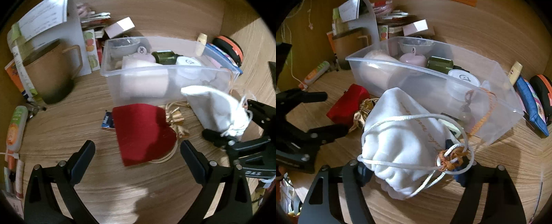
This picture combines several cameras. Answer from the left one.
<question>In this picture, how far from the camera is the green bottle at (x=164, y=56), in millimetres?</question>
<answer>Approximately 211 mm</answer>
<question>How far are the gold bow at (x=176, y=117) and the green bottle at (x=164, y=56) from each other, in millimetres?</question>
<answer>Approximately 157 mm</answer>
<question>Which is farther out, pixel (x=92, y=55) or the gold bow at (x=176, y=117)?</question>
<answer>Pixel (x=92, y=55)</answer>
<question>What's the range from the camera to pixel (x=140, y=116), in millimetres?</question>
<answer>Approximately 133 mm</answer>
